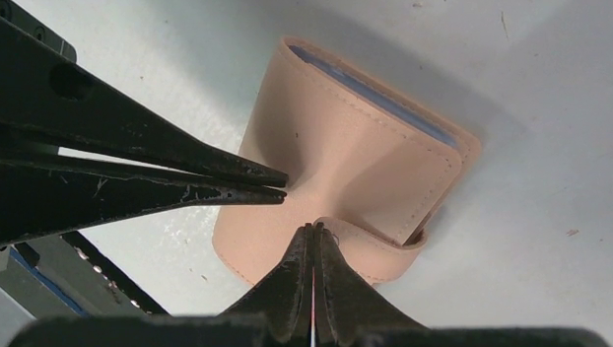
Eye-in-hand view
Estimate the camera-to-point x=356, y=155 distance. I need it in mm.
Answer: 139 mm
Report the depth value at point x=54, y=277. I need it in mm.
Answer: 309 mm
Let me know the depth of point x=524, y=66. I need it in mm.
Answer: 129 mm
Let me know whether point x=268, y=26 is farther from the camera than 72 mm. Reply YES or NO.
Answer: YES
